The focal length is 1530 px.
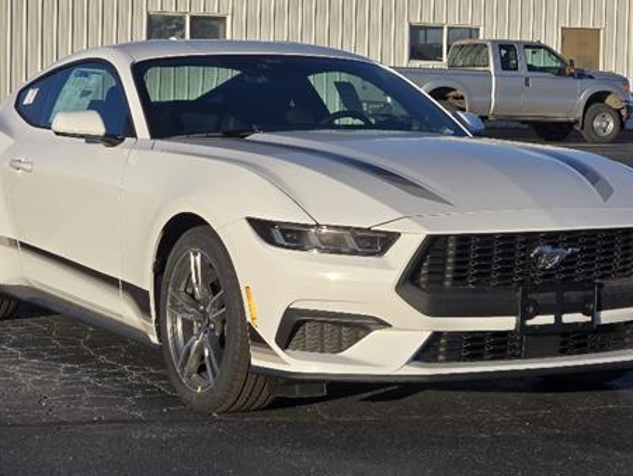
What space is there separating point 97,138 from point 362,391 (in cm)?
160

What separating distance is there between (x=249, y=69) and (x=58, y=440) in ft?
7.37

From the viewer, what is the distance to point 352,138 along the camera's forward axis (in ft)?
20.8

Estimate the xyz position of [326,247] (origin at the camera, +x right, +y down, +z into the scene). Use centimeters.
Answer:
(3, 3, 533)

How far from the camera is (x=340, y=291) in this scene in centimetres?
528

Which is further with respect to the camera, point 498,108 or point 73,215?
point 498,108

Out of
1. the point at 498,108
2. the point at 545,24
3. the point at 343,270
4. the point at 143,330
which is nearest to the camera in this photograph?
the point at 343,270

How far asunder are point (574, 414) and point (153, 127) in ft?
7.02

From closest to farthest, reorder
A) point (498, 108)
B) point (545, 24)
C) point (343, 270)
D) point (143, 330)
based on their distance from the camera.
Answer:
point (343, 270) → point (143, 330) → point (498, 108) → point (545, 24)

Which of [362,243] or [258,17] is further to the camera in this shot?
[258,17]

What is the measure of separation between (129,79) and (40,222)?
2.62 feet

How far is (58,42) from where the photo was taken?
95.6ft

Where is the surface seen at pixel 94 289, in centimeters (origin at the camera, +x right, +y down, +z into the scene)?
(-95, 22, 659)

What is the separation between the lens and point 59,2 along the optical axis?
28958 millimetres

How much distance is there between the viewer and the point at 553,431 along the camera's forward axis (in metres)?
5.62

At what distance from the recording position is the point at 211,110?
6706mm

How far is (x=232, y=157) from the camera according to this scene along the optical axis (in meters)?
5.89

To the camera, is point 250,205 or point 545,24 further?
point 545,24

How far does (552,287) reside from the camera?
5.43 meters

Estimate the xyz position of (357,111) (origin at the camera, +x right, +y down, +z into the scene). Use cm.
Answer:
(18, -57, 696)

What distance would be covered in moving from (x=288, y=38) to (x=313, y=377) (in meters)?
25.8

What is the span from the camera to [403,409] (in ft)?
19.4

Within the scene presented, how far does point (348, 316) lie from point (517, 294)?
23.6 inches
